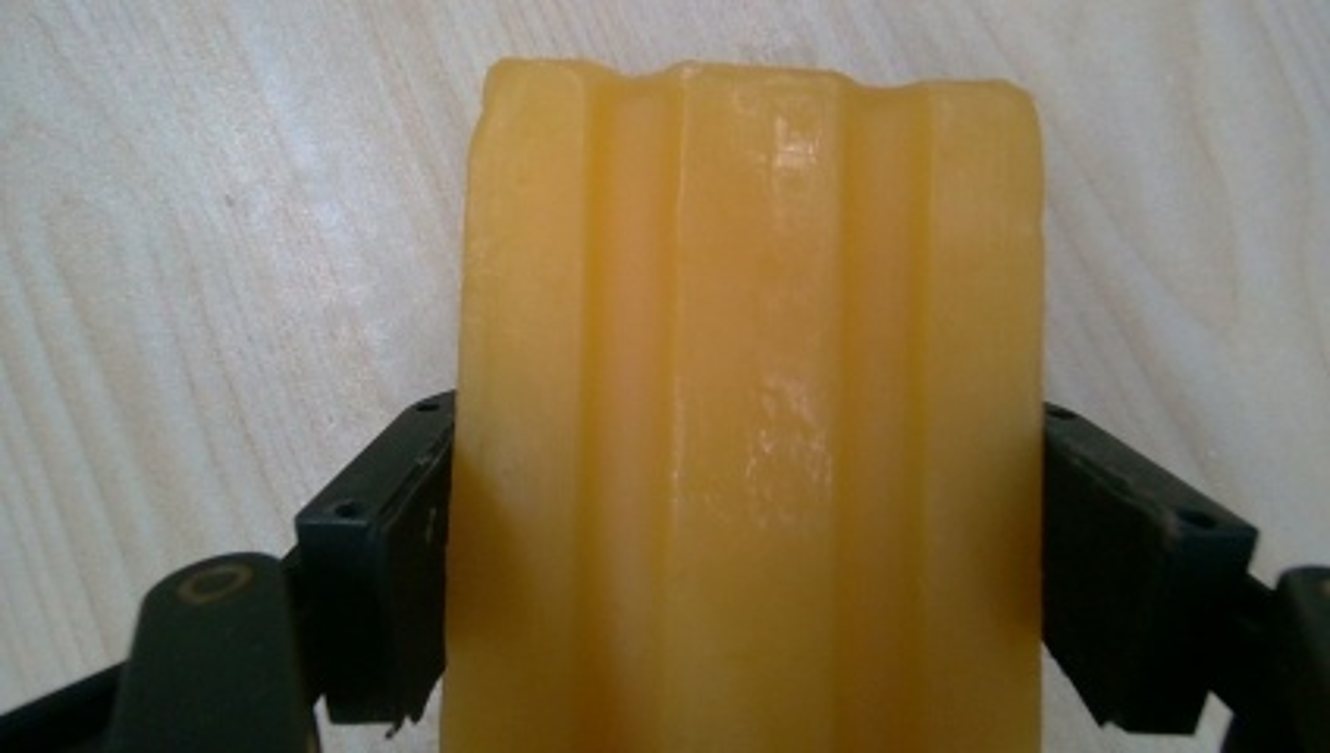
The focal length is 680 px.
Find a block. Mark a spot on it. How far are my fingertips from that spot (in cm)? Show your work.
Where the fingertips would meet: pixel (717, 415), depth ≈ 11.2 cm
Block: pixel (748, 412), depth ≈ 6.8 cm
Forward = object depth − fingertip depth = 6.8 − 11.2 = -4.4 cm
Right of the fingertips ≈ 0.0 cm
Down from the fingertips ≈ -0.3 cm
Straight-line distance = √(forward² + right² + down²) = √((-4.4)² + 0.0² + (-0.3)²) = 4.4 cm
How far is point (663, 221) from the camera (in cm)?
7.0
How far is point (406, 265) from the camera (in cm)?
11.0
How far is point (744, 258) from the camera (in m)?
0.069
